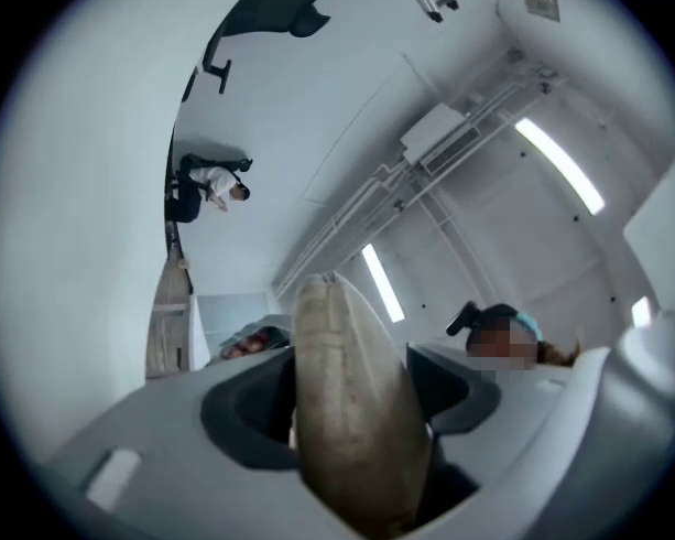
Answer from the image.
<question>Is pixel [422, 186] more in the foreground than pixel [454, 151]?
A) No B) Yes</question>
<answer>A</answer>
<question>If you stretched a string from pixel [275, 235] straight to pixel [210, 146], how long would it be?
A) 4.01m B) 1.97m C) 8.15m</question>
<answer>B</answer>
<question>Which is more close to camera, pixel [210, 146] or pixel [253, 169]?
A) pixel [210, 146] B) pixel [253, 169]</question>
<answer>A</answer>
<question>How far off is pixel [477, 196] from whoever took this picture?
A) 1.63m B) 0.85m C) 3.11m</question>
<answer>A</answer>
<question>Does pixel [275, 235] appear deeper in the image than pixel [425, 166]?
A) Yes B) No</question>
<answer>A</answer>
